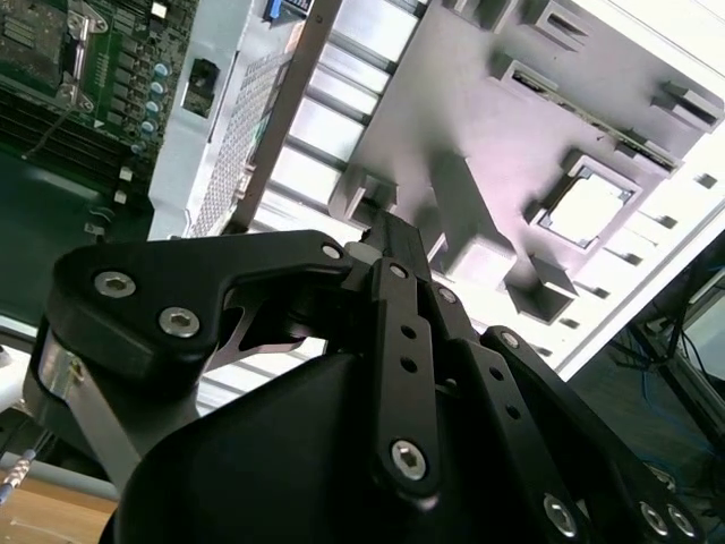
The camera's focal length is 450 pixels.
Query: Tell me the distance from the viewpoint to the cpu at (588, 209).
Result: It's 13.3 inches away.
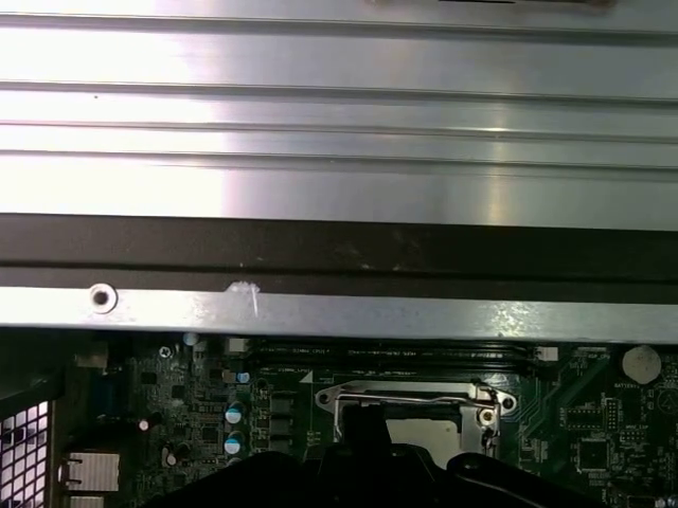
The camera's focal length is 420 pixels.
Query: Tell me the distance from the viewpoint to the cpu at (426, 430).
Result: It's 8.2 inches away.
